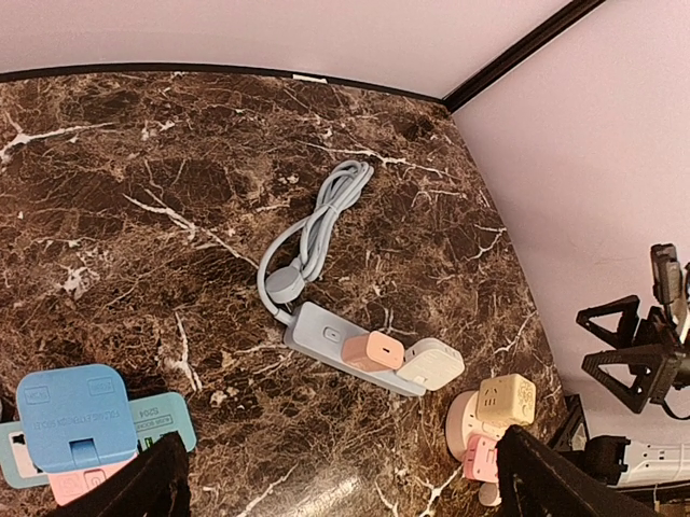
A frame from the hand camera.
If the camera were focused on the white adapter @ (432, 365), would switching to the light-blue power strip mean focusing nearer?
yes
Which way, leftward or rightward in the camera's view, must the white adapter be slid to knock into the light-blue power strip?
leftward
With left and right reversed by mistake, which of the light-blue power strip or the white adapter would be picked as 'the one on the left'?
the white adapter
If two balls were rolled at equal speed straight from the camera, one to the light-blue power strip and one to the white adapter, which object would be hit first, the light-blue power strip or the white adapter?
the light-blue power strip
